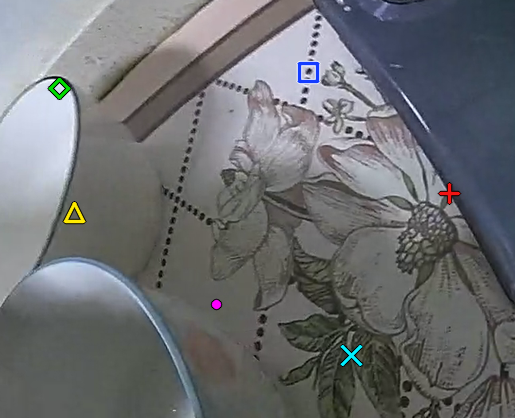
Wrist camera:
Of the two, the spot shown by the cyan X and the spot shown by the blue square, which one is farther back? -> The spot shown by the blue square
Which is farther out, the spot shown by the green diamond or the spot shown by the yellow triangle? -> The spot shown by the green diamond
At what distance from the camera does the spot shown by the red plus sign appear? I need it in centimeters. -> 14.5 centimeters
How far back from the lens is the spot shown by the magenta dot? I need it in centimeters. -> 18.3 centimeters
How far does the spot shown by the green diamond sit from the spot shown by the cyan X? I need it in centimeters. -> 15.8 centimeters
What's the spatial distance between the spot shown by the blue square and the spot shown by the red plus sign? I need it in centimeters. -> 7.8 centimeters
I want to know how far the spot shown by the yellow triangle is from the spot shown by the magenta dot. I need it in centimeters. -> 6.3 centimeters
